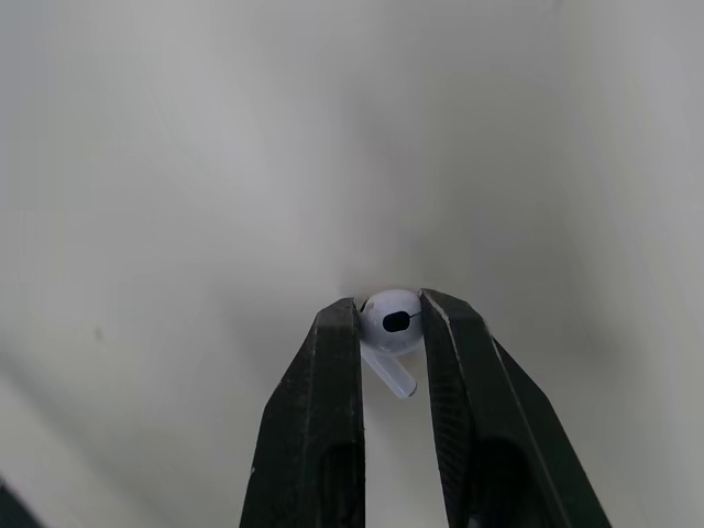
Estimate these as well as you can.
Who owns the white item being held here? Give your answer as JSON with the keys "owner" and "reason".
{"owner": null, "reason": "The photo can't show who it belongs to, so I can't tell."}
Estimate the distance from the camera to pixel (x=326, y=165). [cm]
9.5
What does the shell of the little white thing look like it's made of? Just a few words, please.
Smooth, glossy plastic
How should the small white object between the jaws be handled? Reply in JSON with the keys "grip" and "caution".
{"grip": "gentle, just firm enough to keep it from slipping", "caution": "avoid squeezing hard or dropping it, as the shell could crack or get scratched"}
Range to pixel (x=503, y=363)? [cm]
7.0
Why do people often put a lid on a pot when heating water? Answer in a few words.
It traps heat, so it boils faster
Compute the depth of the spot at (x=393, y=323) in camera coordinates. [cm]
9.6
